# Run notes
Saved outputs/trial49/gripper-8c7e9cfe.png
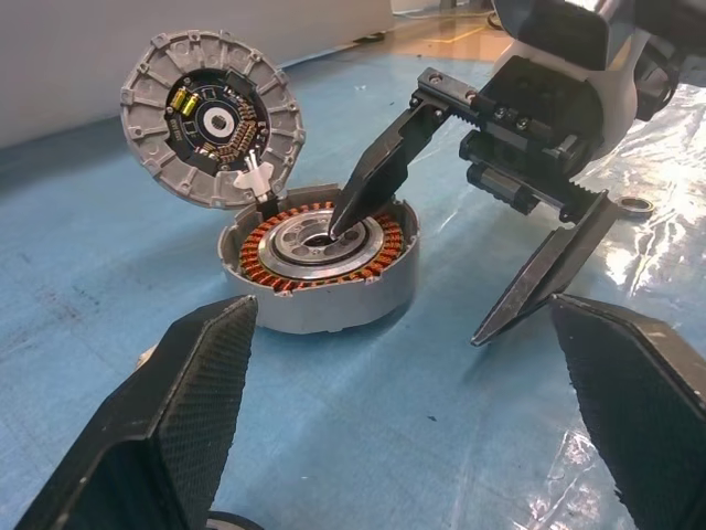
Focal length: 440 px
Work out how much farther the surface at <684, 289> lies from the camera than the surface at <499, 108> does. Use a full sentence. In this image, the surface at <684, 289> is behind the surface at <499, 108> by roughly 1 in.
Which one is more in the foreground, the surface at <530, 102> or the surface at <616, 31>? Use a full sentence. Between the surface at <530, 102> and the surface at <616, 31>, the one that comes first in depth is the surface at <616, 31>.
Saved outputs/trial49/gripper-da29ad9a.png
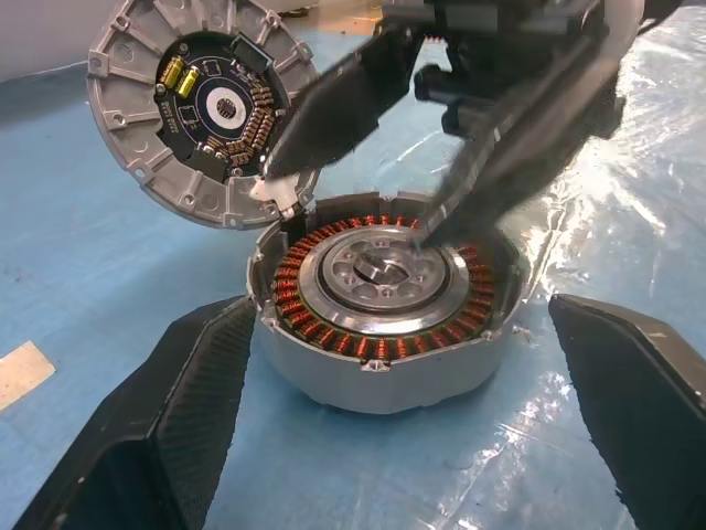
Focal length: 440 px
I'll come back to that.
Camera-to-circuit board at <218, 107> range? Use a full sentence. As far as I can tell, the circuit board at <218, 107> is 6 in from the camera.
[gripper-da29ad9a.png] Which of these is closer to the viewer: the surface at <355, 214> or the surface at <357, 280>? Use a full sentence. For the surface at <355, 214> versus the surface at <357, 280>, closer to the camera is the surface at <357, 280>.
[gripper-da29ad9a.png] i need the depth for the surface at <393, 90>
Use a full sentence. The distance between the lens and the surface at <393, 90> is 6 in.
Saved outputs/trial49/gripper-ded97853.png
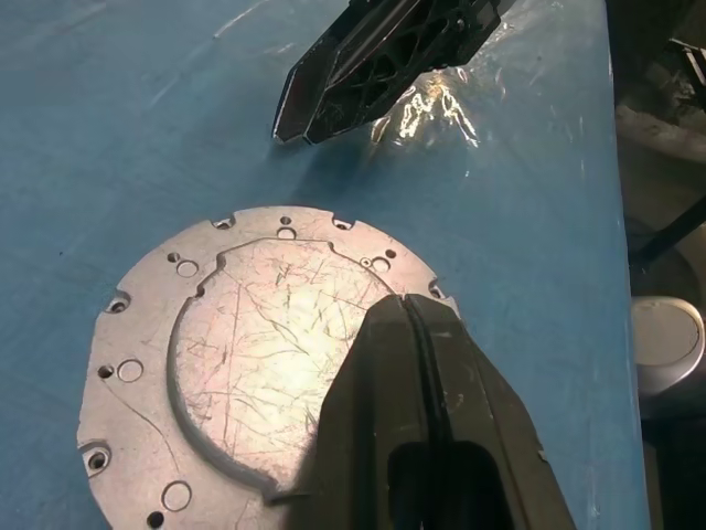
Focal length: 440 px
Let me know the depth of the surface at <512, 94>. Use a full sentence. From where the picture was taken, the surface at <512, 94> is about 11 in away.
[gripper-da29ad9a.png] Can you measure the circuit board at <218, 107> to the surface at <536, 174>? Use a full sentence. In the real scene, the circuit board at <218, 107> and the surface at <536, 174> are separated by 5 in, point to point.
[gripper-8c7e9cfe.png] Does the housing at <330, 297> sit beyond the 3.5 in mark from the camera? yes
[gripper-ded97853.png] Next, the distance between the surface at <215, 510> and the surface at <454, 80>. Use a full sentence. The direct distance between the surface at <215, 510> and the surface at <454, 80> works out to 10 in.
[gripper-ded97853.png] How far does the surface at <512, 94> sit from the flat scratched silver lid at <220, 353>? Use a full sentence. The estimated distance from the surface at <512, 94> to the flat scratched silver lid at <220, 353> is 10 in.
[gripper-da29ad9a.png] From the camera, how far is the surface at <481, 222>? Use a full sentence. The surface at <481, 222> sits 4 in from the camera.
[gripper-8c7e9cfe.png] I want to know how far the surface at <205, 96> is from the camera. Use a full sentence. In camera coordinates, the surface at <205, 96> has a depth of 9 in.
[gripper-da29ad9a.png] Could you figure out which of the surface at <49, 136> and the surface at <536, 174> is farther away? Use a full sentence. Between the surface at <49, 136> and the surface at <536, 174>, the one lying at greater depth is the surface at <49, 136>.
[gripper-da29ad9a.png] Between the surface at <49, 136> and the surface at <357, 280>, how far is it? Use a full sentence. The distance separating the surface at <357, 280> and the surface at <49, 136> is roughly 13 in.
